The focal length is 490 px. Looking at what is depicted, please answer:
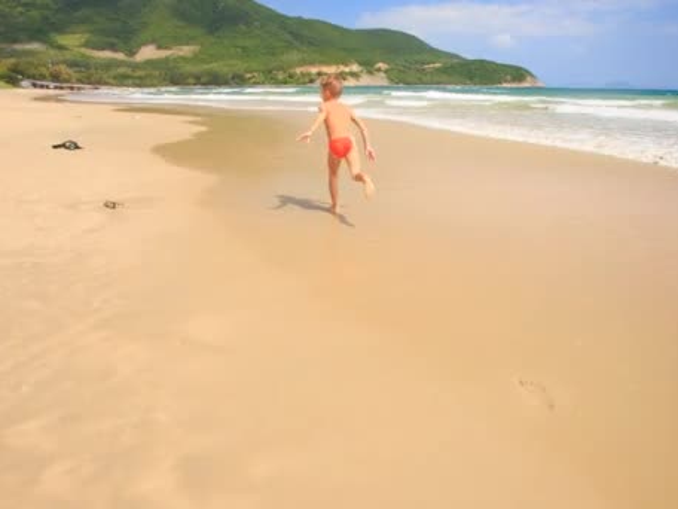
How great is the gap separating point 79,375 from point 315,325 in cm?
127

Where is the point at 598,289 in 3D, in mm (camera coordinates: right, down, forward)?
(1919, 258, 3467)

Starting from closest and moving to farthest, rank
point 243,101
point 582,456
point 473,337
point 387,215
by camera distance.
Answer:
point 582,456
point 473,337
point 387,215
point 243,101

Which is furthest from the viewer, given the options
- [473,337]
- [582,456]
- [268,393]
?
[473,337]

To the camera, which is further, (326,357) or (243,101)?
(243,101)

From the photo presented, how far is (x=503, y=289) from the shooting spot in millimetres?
3520

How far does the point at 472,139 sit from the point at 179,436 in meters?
11.5

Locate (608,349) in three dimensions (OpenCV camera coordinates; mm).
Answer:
(1542, 539, 2674)

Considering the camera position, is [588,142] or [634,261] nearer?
[634,261]

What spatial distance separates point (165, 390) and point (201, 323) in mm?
698

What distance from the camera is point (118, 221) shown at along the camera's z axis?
17.4 feet

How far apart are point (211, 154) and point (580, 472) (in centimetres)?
963

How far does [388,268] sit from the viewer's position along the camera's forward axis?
4.01m

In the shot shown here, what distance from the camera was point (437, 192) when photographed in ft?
21.6

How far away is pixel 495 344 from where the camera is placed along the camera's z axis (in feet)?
9.11

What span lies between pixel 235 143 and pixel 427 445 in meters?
10.9

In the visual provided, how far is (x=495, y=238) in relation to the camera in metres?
4.65

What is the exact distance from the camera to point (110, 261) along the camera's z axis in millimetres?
4139

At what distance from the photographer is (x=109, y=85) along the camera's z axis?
7513cm

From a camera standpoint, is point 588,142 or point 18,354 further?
point 588,142

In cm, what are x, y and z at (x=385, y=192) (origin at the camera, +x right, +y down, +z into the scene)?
(66, -86, 673)

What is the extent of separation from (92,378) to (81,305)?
3.18 feet

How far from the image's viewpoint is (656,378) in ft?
7.83
